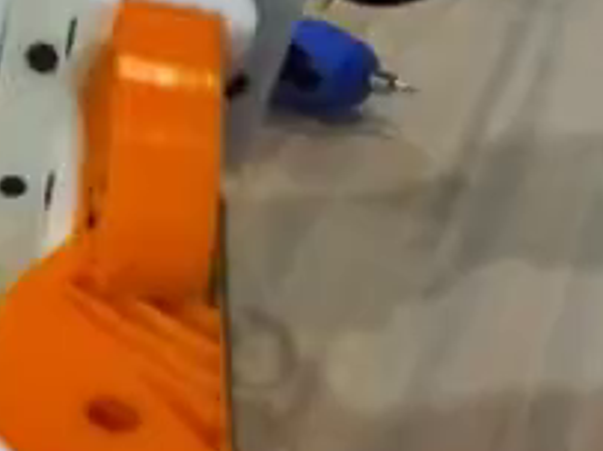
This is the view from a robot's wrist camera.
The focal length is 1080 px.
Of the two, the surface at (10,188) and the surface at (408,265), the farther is the surface at (408,265).
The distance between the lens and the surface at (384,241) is 19.3 in.
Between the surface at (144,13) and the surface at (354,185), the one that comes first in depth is the surface at (144,13).
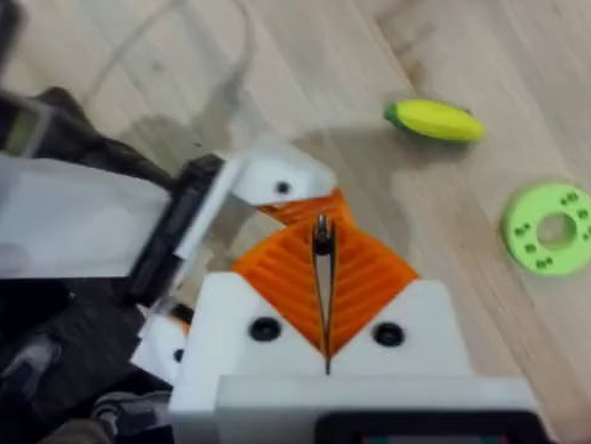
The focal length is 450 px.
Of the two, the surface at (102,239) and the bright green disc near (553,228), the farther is the bright green disc near (553,228).
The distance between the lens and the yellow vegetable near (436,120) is 15.8 in.
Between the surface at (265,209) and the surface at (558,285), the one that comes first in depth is the surface at (265,209).
